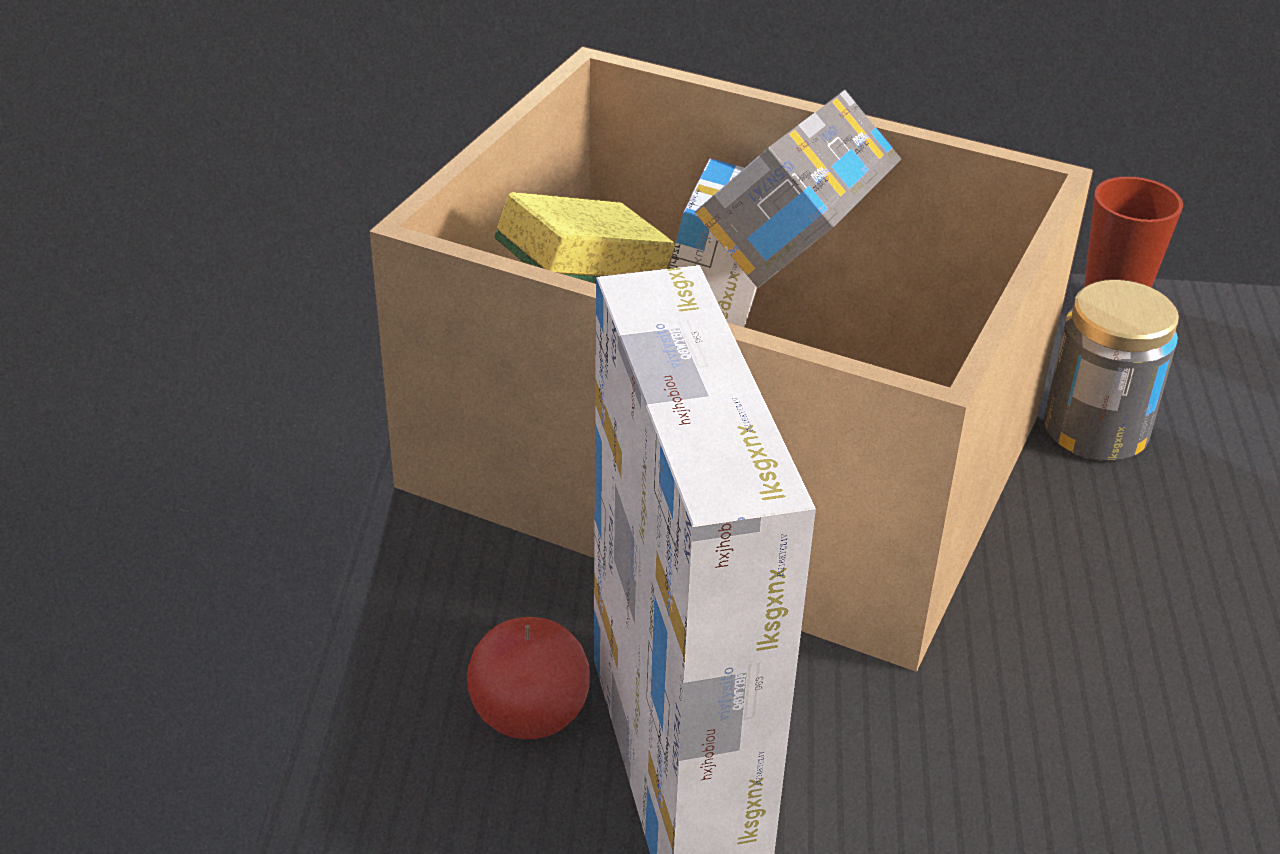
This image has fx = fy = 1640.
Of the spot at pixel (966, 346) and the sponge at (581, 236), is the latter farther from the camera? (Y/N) N
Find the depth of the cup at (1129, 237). 131.4 centimetres
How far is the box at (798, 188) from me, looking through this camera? 102.6 centimetres
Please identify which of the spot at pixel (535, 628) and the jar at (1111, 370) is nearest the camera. The spot at pixel (535, 628)
